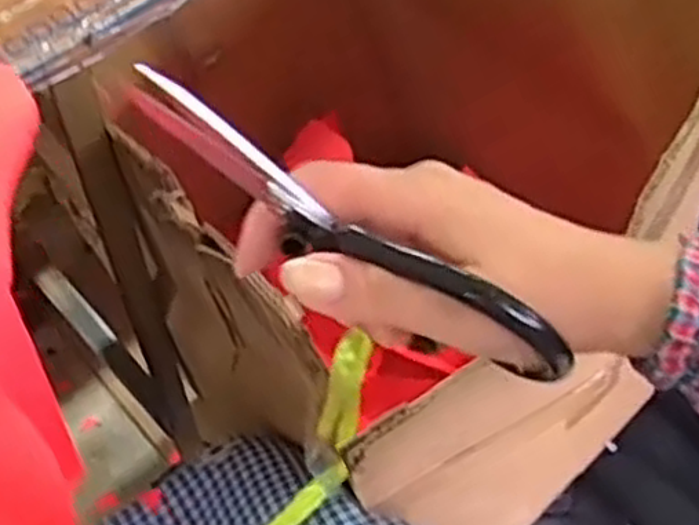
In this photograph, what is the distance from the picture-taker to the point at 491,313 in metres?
0.31

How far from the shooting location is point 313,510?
0.59 meters

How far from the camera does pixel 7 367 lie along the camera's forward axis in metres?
0.35

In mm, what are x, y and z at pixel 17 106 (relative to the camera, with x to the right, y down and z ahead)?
(-112, -52, 312)

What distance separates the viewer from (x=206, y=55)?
2.975 ft

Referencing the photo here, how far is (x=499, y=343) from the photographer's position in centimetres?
31.5

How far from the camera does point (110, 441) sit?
1.12 metres

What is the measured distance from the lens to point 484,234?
0.32 meters

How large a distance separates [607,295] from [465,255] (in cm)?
5.5

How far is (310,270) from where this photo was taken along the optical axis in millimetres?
301

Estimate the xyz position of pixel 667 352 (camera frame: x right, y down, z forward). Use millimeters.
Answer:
(110, 31, 325)

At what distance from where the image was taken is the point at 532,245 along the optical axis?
32.6 cm

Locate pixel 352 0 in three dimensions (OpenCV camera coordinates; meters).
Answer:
(0.002, -0.261, 0.944)
